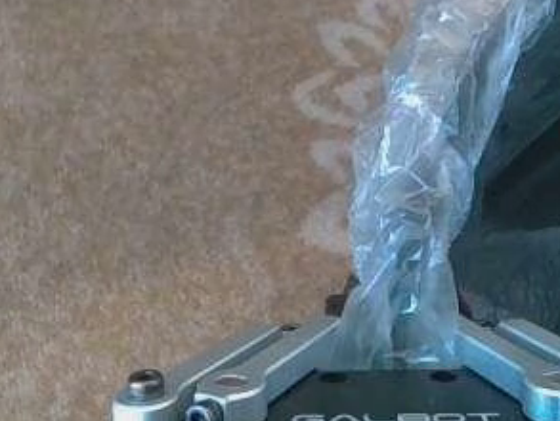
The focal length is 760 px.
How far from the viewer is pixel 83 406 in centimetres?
44.6

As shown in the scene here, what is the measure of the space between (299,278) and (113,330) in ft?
0.381

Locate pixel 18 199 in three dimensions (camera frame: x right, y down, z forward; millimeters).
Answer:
(-162, -8, 482)

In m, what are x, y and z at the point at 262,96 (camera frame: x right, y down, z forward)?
(-0.012, -0.080, 0.528)

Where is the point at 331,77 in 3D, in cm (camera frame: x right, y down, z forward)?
(3.8, -9.7, 54.0)

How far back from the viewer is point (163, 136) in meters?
0.509

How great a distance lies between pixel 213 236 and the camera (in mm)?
489

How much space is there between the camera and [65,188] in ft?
1.601

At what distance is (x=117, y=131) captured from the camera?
0.506 metres

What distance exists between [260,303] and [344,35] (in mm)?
211

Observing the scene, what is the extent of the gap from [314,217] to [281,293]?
5.6cm

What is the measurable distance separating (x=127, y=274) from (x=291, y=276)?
0.333 feet

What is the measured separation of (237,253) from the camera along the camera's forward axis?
48.7 centimetres

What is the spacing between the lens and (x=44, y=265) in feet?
1.543

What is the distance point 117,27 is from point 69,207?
0.449ft

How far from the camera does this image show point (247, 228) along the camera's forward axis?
0.494m

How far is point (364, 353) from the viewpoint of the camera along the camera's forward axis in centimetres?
16.2
